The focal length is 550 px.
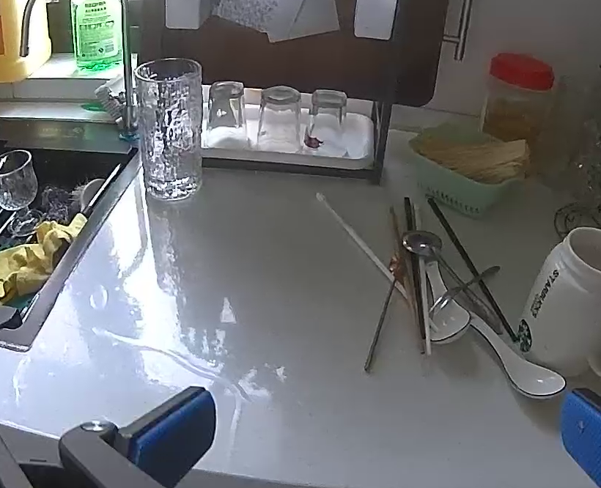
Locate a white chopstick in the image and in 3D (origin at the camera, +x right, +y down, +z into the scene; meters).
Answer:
(355,235), at (0.060, -0.010, 0.614)

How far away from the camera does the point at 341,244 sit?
23.66 inches

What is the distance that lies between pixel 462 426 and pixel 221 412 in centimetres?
19.6

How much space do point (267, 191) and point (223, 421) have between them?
1.063ft

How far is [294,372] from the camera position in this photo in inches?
18.23

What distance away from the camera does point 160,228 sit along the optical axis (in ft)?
2.008

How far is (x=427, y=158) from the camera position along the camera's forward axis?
63.9 centimetres

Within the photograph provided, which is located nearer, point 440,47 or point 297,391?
point 297,391

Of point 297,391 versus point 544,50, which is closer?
point 297,391

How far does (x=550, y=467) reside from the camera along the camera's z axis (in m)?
0.387

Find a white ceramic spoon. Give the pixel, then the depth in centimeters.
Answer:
(527,370), 45.6 centimeters

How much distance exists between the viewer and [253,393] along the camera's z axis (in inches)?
17.50

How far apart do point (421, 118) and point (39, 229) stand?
1.849 ft

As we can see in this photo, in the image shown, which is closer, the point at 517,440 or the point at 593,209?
the point at 517,440

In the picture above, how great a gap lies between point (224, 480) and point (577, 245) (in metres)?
0.353

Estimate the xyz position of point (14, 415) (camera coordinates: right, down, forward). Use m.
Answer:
(-0.249, 0.139, 0.410)

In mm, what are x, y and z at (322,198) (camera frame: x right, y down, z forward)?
(26, -54, 669)

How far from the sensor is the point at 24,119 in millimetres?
837

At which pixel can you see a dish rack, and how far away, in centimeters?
[281, 48], 66.0 centimeters

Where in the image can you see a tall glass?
(168, 128)

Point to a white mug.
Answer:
[580, 300]

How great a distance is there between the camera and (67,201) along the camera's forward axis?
2.381 ft
